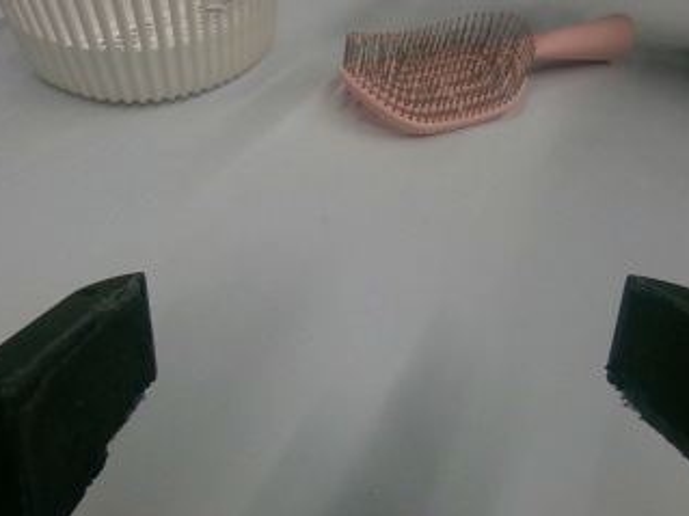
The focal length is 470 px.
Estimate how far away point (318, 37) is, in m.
0.321
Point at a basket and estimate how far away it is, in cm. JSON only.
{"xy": [124, 50], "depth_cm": 21.9}
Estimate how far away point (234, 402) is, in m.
0.154
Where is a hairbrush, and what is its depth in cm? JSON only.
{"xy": [435, 76], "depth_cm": 27.8}
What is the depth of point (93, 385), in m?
0.072
